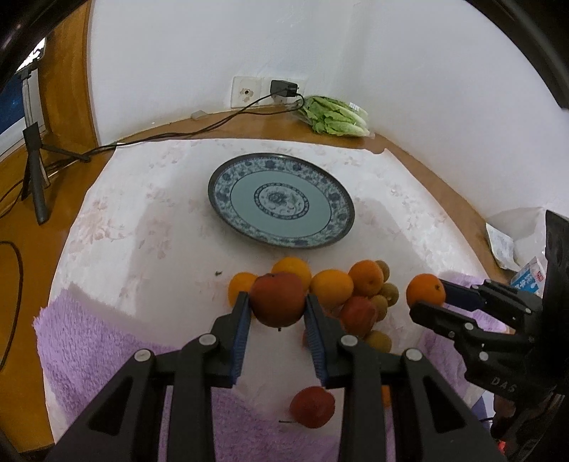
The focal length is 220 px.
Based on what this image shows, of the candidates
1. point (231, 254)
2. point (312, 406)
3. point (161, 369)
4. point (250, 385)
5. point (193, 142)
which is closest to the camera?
point (161, 369)

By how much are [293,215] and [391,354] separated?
19.4 centimetres

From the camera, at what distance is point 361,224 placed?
0.269 metres

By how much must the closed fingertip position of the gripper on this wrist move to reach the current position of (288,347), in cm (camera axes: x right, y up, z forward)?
(1.1, -4.7, 2.6)

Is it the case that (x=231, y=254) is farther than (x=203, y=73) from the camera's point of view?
No

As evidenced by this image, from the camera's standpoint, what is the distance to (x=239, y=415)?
0.108 m

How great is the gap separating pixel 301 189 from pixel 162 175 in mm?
191

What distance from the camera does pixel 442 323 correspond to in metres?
0.108

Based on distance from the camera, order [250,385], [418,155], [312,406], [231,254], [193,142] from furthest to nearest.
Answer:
[418,155] > [193,142] > [231,254] > [250,385] > [312,406]

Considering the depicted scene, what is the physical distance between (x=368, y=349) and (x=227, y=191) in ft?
0.733

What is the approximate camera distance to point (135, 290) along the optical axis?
0.518ft

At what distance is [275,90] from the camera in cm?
48.6

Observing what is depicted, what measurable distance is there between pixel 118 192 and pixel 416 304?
13.32 inches

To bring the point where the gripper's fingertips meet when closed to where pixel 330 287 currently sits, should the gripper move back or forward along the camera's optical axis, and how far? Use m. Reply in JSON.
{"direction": "forward", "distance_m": 0.038}

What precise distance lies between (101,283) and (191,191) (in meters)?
0.150

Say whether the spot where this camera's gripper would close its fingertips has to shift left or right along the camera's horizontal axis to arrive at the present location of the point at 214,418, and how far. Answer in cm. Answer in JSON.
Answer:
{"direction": "left", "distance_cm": 3.8}

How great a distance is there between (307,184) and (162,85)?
0.369 metres

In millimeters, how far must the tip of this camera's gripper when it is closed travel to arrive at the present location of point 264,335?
48

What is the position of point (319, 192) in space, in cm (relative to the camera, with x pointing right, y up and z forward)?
(6.0, 6.8, 28.5)

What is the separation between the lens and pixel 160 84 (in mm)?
310

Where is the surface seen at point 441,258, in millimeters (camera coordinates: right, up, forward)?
(254, -23, 262)

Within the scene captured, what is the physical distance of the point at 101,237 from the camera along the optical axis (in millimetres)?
180

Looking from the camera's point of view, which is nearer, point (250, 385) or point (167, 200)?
point (250, 385)

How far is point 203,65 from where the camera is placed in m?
0.341

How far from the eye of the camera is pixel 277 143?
0.385 meters

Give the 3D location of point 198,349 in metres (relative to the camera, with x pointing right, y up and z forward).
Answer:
(-0.028, -0.040, 0.071)

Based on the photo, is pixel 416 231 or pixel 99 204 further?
pixel 416 231
